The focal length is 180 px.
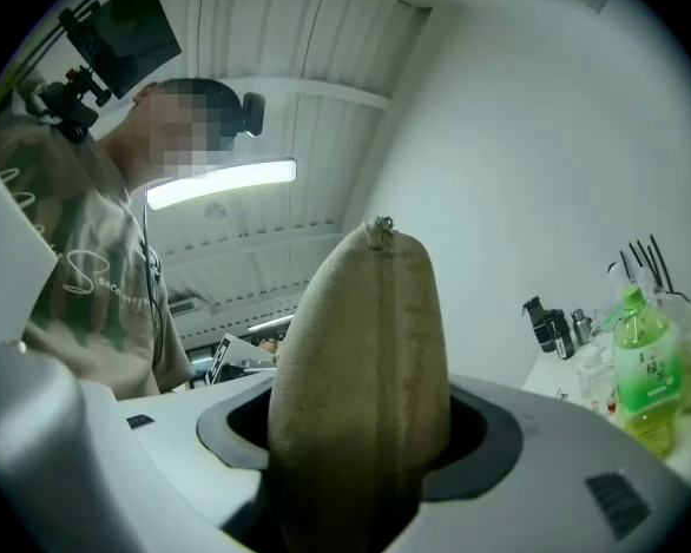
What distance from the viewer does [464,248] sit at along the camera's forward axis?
970 millimetres

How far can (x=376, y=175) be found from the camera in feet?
5.06

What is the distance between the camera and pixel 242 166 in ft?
3.42

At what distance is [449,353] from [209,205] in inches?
89.46

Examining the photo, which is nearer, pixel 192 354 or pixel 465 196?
pixel 465 196

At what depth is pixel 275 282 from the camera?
3.41 m

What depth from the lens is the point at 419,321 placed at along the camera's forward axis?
7.3cm

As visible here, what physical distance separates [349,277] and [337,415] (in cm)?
5.7

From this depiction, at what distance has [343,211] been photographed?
7.607 ft

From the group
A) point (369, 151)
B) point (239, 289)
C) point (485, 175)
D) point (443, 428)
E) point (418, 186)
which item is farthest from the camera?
point (239, 289)

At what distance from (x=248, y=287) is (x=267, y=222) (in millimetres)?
1610

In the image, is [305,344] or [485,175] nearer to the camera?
[305,344]

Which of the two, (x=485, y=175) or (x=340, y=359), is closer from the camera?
(x=340, y=359)

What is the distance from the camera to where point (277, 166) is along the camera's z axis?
3.825ft

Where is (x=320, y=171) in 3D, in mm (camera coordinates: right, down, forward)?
(-273, -1124, 1750)

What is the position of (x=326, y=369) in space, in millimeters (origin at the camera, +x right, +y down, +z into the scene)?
(-8, 36, 63)

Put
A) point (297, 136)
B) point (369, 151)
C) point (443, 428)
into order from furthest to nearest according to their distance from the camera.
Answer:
1. point (369, 151)
2. point (297, 136)
3. point (443, 428)

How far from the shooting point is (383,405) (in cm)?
6.1

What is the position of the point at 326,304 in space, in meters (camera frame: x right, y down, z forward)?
(-0.008, 0.012, 0.072)

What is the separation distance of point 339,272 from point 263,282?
3524 mm

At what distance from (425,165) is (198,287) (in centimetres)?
341.4

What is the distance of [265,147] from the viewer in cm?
131.5

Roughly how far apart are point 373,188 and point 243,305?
3.31 meters
